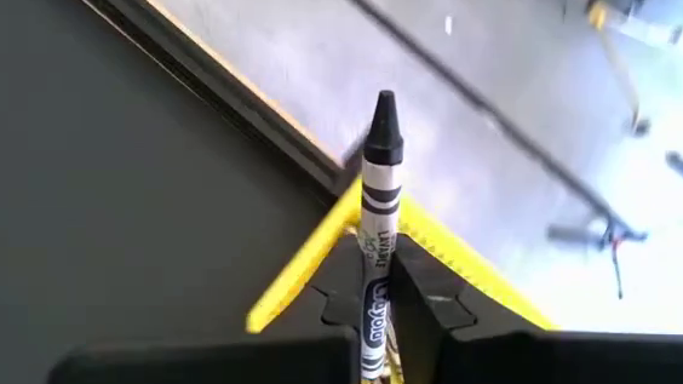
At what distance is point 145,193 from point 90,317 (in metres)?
0.074

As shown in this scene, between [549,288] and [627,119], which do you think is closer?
[549,288]

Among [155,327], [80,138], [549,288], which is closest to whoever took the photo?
[155,327]

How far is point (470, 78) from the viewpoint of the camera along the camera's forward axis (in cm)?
173.5

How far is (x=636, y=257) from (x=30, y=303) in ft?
6.864

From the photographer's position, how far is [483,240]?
144.7cm

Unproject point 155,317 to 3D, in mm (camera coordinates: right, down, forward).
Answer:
(-102, 69, 214)

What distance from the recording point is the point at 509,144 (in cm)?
168.0

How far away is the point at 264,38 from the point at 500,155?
1.044 meters

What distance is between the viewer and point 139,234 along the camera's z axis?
0.227 m

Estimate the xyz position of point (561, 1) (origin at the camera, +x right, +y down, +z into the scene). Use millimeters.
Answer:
(1262, -1091, 2261)

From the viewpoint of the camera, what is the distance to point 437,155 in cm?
151.6

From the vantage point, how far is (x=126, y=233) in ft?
0.736

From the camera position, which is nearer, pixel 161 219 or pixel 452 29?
pixel 161 219

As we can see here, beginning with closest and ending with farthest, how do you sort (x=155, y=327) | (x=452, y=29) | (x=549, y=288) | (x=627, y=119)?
(x=155, y=327) → (x=549, y=288) → (x=452, y=29) → (x=627, y=119)

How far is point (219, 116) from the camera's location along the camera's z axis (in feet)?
0.892

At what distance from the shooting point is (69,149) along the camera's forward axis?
22.9 centimetres

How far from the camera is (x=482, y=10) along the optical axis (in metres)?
1.953

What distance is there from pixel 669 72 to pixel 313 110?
239.0cm

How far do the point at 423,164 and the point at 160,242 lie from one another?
132.2 centimetres

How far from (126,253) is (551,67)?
2.225 m

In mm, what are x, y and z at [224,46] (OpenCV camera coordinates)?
(-401, -498, 1346)

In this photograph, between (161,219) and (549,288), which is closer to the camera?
(161,219)
